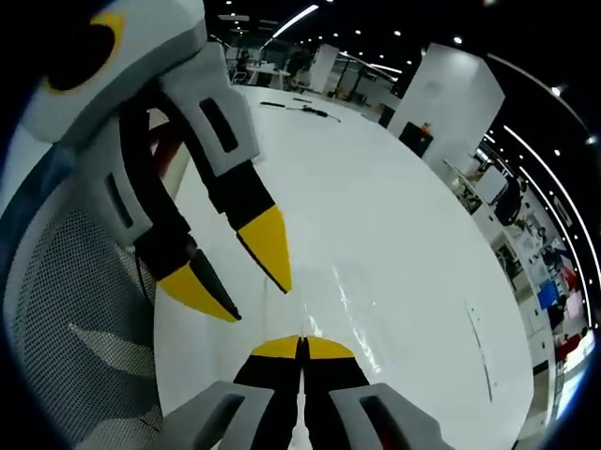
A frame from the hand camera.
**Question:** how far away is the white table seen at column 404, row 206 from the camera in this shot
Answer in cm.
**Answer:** It's roughly 50.8 cm from the lens.

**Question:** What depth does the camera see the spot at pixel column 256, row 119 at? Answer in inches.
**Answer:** 23.7 in, roughly.

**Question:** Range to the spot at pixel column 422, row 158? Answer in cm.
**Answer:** Roughly 182.2 cm from the viewpoint.

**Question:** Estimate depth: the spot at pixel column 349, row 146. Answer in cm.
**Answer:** Maybe 68.4 cm.

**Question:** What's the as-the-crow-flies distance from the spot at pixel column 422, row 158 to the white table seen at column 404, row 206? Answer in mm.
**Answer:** Approximately 1886 mm.

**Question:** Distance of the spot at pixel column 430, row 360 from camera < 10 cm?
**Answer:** No.

